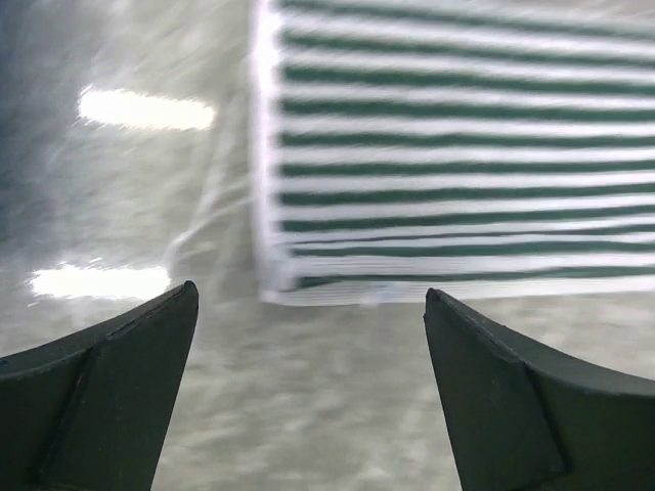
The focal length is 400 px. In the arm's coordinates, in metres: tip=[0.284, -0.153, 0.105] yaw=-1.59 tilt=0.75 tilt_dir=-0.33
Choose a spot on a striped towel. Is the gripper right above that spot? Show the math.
Striped towel: at (461, 150)
Where the gripper would land: (272, 249)
Offset right in the picture ≈ 0.124 m
Offset up in the picture ≈ 0.062 m
Picture right, in the arm's axes = (cos(yaw), sin(yaw)) = (cos(-1.59), sin(-1.59)) = (-0.019, -1.000)
Picture up, in the arm's axes = (-sin(yaw), cos(yaw)) = (1.000, -0.019)
Move = offset right * picture right + offset up * picture up = 0.124 * (-0.019, -1.000) + 0.062 * (1.000, -0.019) = (0.060, -0.125) m
Goal = tip + move = (0.284, -0.153) + (0.060, -0.125) = (0.344, -0.278) m
Distance to move = sqrt(0.060^2 + (-0.125)^2) = 0.139 m
Lined up (within 0.02 m)? 0.139 >= 0.02, so no
